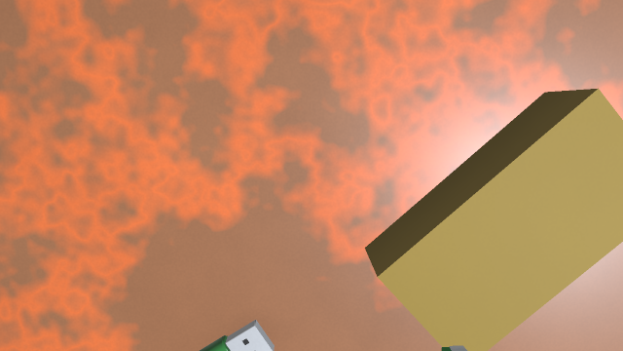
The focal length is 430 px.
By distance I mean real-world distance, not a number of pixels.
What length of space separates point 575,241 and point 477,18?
0.240 ft

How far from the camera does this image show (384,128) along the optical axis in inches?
5.49

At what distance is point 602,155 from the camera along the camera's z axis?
4.57 inches

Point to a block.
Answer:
(510, 222)

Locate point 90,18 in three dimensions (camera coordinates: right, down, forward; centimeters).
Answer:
(-6.9, -4.9, 13.2)

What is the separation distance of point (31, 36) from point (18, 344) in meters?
0.105

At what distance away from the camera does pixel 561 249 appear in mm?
120

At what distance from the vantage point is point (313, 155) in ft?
0.460

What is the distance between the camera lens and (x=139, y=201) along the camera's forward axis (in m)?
0.142

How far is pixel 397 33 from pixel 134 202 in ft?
0.334

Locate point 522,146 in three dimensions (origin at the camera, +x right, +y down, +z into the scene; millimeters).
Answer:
(59, -8, 119)

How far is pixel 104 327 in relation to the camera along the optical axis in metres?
0.148

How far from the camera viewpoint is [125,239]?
14.4 centimetres

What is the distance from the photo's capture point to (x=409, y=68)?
5.38 inches

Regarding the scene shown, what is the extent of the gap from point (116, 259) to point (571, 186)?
0.469ft

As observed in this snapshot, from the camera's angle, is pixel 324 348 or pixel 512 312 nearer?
pixel 512 312

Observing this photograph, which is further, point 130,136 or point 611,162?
point 130,136
